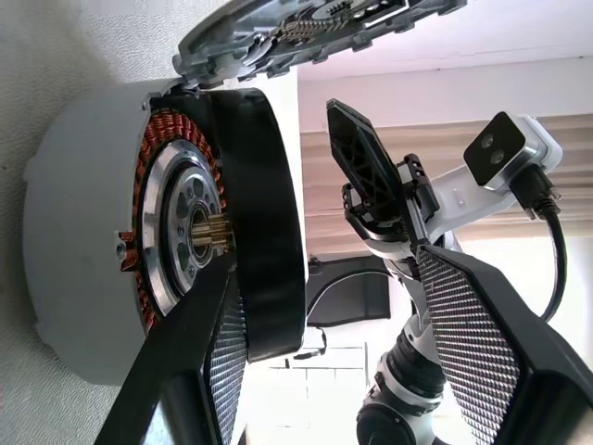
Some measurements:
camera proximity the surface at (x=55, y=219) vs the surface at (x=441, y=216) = surface at (x=55, y=219)
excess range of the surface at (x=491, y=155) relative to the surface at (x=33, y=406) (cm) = 14
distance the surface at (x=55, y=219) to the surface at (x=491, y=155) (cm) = 23
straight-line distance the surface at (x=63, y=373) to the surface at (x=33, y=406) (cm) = 1
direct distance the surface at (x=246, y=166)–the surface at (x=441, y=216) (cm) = 18
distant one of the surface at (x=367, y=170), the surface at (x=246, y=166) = surface at (x=367, y=170)
